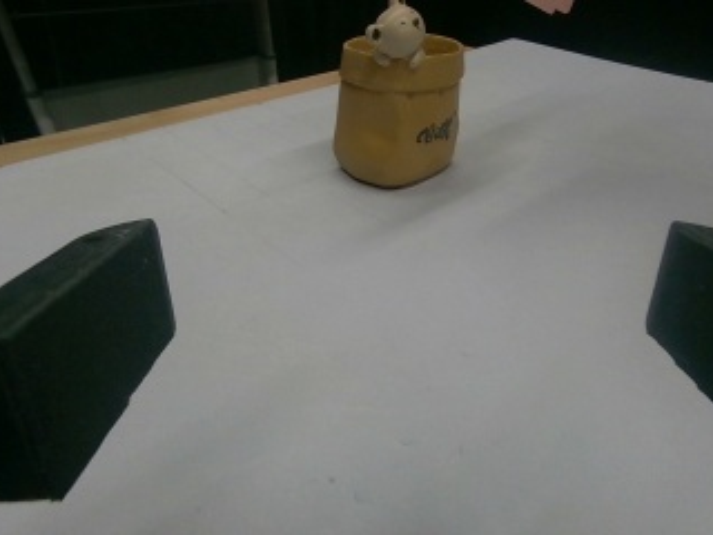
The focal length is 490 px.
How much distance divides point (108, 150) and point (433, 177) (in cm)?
23.5

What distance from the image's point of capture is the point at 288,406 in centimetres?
17.5

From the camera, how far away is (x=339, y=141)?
1.020 ft

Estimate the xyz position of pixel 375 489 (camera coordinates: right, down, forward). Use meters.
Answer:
(0.006, 0.068, 0.149)

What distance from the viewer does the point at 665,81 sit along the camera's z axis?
0.503 m

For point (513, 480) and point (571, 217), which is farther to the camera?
point (571, 217)

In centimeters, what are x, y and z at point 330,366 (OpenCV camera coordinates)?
(-1.0, 3.9, 18.9)

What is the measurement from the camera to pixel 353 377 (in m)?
0.184

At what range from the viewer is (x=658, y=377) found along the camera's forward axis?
180 mm

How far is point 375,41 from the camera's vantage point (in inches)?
9.93

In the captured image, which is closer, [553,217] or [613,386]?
[613,386]

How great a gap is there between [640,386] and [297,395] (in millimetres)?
130

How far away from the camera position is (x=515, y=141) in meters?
0.372

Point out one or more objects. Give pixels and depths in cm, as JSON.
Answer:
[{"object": "pot", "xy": [397, 108], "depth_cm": 27.7}]

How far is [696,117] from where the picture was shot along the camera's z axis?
416mm

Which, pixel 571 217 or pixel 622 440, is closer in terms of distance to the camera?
pixel 622 440

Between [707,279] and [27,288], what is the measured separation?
0.099 metres

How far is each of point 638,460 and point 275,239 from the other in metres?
0.192
